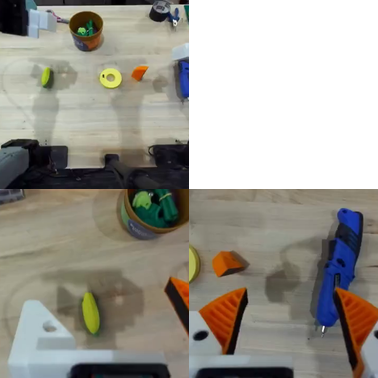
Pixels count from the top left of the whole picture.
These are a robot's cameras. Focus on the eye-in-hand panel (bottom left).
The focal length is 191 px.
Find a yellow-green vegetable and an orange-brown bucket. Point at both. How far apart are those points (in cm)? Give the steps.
Yellow-green vegetable: pixel (90, 311), depth ≈ 40.0 cm
Orange-brown bucket: pixel (160, 210), depth ≈ 40.4 cm
Difference across the image ≈ 26.1 cm
Depth difference = 40.4 - 40.0 = 0.4 cm
Total distance = √(difference across the image² + depth difference²) = √(26.1² + 0.4²) = 26.1 cm
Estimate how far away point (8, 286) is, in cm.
44.3
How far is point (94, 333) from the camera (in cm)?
40.9
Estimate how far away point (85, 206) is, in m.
0.470
